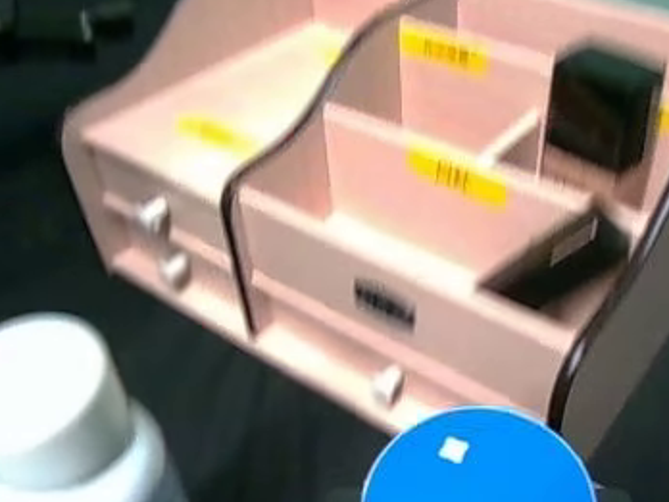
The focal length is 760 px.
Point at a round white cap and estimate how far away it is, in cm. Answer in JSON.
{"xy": [35, 399], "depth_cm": 17.0}
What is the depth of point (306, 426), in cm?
34.2
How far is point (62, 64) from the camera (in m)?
0.62
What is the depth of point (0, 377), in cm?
17.2
